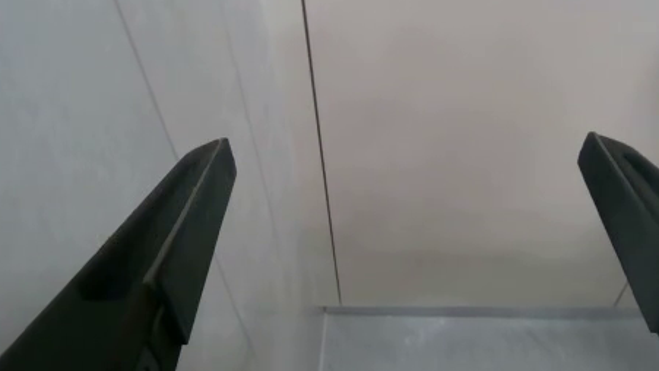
Is the spot at pixel (496, 190) nearer than 42 cm to the camera or not?
Answer: No
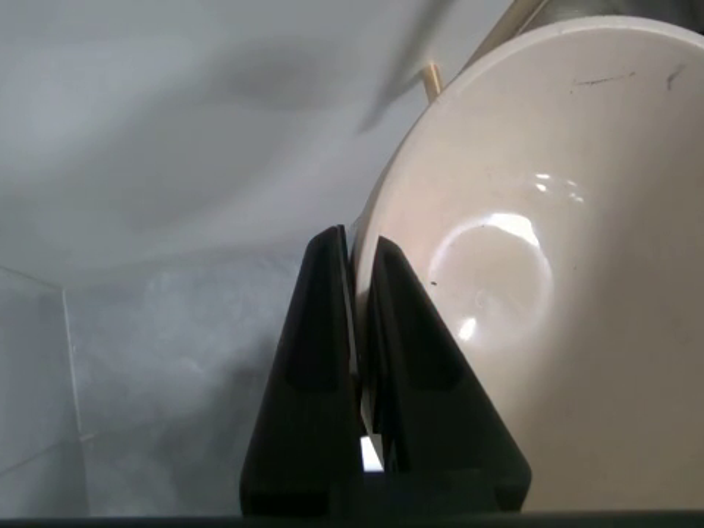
Is the spot at pixel (585, 148) nearer than 41 cm to the camera or not?
Answer: Yes
